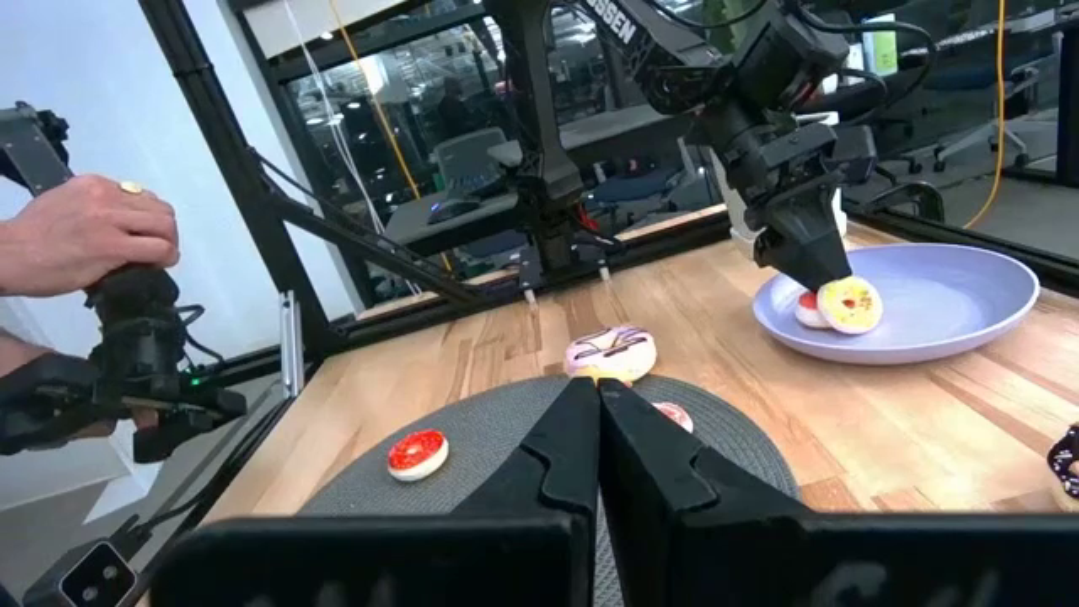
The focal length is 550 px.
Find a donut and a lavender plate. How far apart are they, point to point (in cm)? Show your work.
Donut: pixel (422, 449), depth ≈ 43.3 cm
Lavender plate: pixel (956, 289), depth ≈ 44.3 cm
Offset across the image ≈ 45.0 cm
Depth offset = 44.3 − 43.3 = 1.0 cm
Total distance = √(offset across the image² + depth offset²) = √(45.0² + 1.0²) = 45.0 cm
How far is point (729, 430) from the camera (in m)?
0.375
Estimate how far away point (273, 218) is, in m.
0.716
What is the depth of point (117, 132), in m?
2.550
